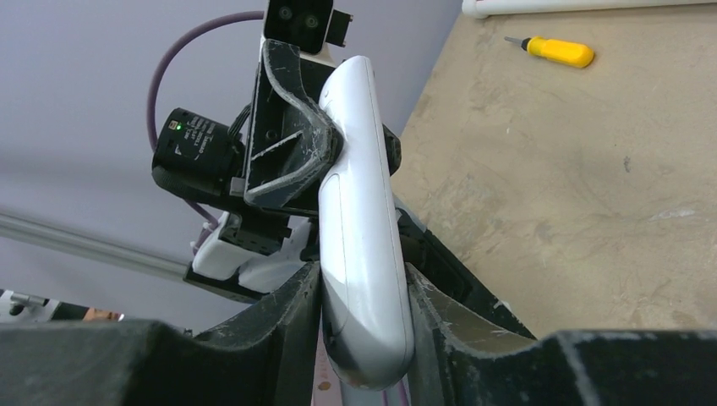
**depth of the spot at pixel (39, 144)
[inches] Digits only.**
22.3

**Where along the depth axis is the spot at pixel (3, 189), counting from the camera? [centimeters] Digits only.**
58.2

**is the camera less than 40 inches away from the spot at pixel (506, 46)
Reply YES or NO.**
YES

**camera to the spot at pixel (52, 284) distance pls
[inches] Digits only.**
29.5

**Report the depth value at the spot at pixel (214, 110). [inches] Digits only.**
23.7

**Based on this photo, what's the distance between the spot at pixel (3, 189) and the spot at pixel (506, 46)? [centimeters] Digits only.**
78.2

